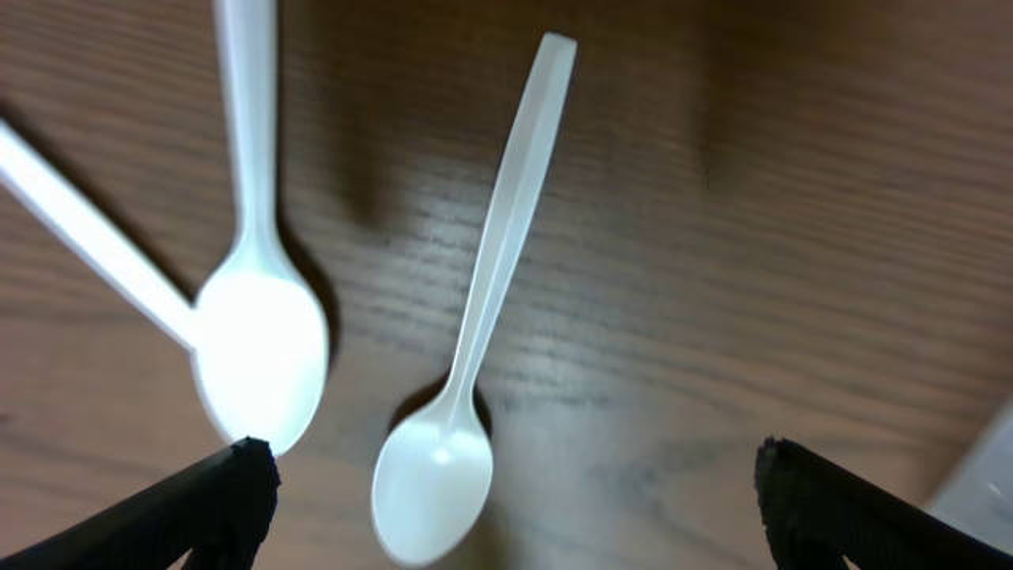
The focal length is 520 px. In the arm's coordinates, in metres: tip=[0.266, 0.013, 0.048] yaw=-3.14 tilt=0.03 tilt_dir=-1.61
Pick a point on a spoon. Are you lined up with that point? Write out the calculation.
Spoon: at (434, 464)
Going straight down, the gripper lands at: (507, 317)
Offset right in the image ~ -0.022 m
Offset up in the image ~ -0.049 m
Image right, in the arm's axes = (cos(yaw), sin(yaw)) = (cos(-3.14), sin(-3.14)) = (-1.000, -0.002)
Image up, in the arm's axes = (-sin(yaw), cos(yaw)) = (0.002, -1.000)
Move = offset right * image right + offset up * image up = -0.022 * (-1.000, -0.002) + (-0.049) * (0.002, -1.000) = (0.022, 0.049) m
Target = tip + move = (0.266, 0.013) + (0.022, 0.049) = (0.288, 0.062) m
Distance to move = sqrt(0.022**2 + 0.049**2) = 0.054 m
Lined up (within 0.02 m)? 0.054 >= 0.02, so no
